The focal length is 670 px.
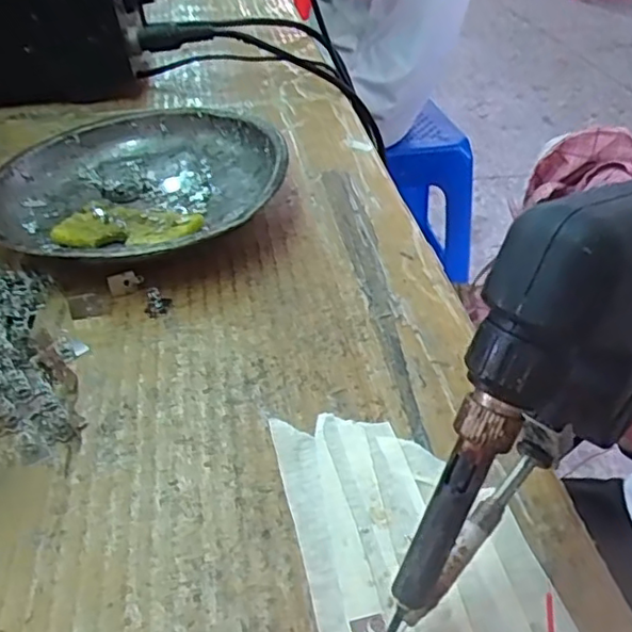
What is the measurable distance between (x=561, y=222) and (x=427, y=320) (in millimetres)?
142

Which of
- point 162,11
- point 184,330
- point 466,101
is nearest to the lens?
point 184,330

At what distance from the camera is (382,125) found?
3.432 feet

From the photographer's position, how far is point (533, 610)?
0.564 ft

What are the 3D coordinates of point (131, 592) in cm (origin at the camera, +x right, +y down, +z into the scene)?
(-4.9, 7.4, 17.6)

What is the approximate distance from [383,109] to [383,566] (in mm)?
929

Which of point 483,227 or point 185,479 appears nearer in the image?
point 185,479

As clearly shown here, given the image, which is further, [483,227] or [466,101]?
[466,101]

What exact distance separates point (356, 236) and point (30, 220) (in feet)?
0.52

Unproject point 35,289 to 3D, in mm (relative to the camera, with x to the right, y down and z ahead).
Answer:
(-117, -11, 277)

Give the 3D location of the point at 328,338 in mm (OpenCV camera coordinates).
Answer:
(5, 9, 259)

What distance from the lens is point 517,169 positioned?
202.2 centimetres

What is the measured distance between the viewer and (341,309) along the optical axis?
10.74 inches

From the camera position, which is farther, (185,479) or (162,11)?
(162,11)

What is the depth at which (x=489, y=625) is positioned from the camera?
0.17 meters

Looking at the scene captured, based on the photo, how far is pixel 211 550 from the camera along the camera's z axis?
0.609 ft

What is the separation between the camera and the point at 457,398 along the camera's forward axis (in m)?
0.23

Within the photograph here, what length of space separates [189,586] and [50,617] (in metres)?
0.04

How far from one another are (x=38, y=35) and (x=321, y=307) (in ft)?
0.91

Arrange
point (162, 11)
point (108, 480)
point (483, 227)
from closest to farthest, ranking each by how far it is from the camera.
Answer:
point (108, 480) < point (162, 11) < point (483, 227)

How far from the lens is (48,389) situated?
0.762 feet

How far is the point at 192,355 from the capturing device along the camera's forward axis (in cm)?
25.0

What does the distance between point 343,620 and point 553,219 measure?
0.369 feet
